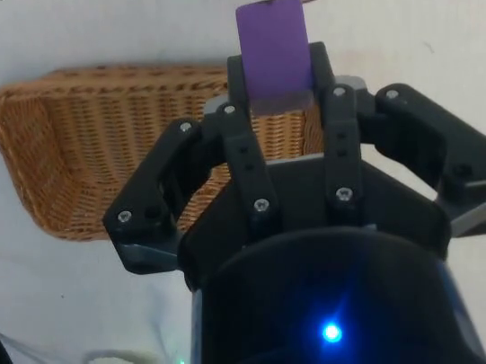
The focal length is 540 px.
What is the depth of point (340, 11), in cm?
44.6
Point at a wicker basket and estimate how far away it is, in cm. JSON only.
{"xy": [90, 148], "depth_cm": 53.3}
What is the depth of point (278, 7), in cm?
19.7
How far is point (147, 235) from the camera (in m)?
0.152
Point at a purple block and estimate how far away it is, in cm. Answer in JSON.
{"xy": [273, 47], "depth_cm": 19.9}
